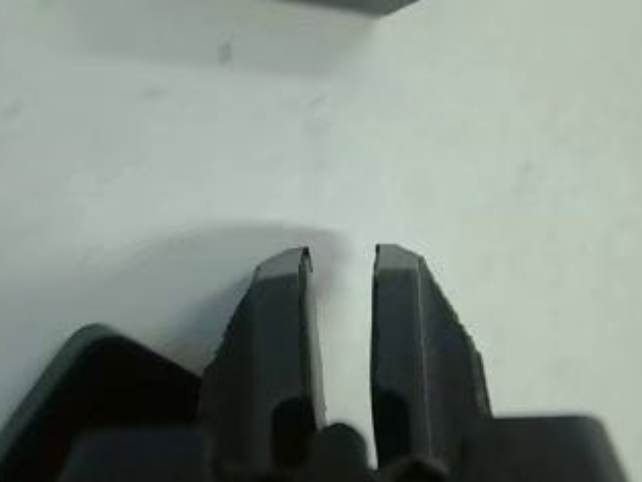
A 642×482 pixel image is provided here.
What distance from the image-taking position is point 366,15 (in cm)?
12.3

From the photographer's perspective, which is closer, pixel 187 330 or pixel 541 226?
pixel 187 330

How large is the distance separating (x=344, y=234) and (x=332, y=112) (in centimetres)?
2.4

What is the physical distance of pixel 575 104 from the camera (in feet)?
0.505

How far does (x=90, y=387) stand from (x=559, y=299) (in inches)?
4.57

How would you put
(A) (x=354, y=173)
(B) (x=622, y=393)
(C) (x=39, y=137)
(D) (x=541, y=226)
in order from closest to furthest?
(C) (x=39, y=137)
(A) (x=354, y=173)
(D) (x=541, y=226)
(B) (x=622, y=393)

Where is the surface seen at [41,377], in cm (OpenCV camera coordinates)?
(-4.4, 2.2, 9.6)

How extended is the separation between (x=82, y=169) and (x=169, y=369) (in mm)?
35

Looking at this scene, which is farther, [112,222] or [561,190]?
[561,190]

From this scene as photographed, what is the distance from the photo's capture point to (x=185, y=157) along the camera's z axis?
0.107m

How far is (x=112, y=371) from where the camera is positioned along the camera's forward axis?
9.8 cm

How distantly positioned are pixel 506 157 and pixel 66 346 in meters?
0.103

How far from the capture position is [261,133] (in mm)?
113

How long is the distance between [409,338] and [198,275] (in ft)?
0.137

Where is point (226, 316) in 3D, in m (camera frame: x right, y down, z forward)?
(-0.017, 0.014, 0.111)

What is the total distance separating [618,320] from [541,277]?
36 mm

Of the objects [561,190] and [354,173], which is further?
[561,190]

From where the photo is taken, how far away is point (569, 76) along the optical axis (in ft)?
0.501

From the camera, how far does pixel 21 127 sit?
94 mm

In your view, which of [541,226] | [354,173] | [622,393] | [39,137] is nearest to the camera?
[39,137]

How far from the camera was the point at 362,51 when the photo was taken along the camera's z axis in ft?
0.404

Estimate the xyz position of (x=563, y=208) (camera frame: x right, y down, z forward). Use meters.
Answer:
(0.063, -0.008, 0.154)

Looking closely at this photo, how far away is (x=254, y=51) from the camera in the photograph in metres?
0.112
